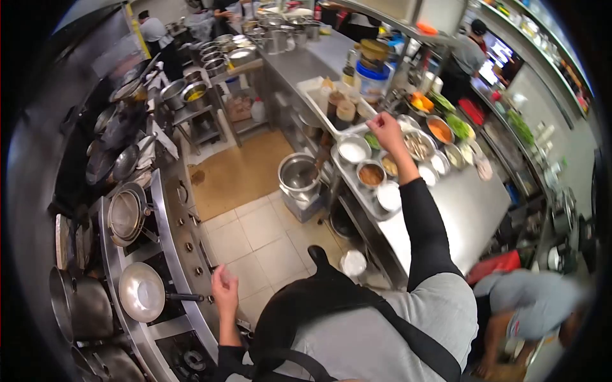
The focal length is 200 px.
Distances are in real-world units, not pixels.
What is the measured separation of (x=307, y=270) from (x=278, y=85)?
4.728 ft

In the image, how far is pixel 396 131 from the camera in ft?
1.47

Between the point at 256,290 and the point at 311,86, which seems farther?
the point at 256,290

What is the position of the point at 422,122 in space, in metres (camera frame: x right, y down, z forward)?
(0.563, -0.349, 0.800)

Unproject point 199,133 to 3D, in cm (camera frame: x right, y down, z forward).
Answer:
(-119.3, -67.2, 187.9)

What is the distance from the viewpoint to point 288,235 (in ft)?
4.95

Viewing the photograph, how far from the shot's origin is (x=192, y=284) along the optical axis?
0.71 meters

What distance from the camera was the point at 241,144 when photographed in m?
1.86

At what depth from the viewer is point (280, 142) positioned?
1904mm

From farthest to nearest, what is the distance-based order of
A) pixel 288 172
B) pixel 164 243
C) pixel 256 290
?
pixel 256 290
pixel 288 172
pixel 164 243

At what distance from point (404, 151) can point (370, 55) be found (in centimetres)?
50.4

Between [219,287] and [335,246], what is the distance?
1135 millimetres

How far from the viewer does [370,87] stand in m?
0.76

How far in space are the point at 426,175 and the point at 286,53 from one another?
4.497 ft

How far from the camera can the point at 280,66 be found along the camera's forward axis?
1.29 meters

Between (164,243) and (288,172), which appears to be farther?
(288,172)

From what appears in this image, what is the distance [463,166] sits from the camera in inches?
27.78

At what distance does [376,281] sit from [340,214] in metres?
0.60

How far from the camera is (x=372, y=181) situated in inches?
26.52

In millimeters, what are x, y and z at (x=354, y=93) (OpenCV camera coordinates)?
(194, -414, 718)

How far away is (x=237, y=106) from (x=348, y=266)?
174.4 centimetres

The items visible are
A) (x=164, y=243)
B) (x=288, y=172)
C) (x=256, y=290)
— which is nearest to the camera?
(x=164, y=243)
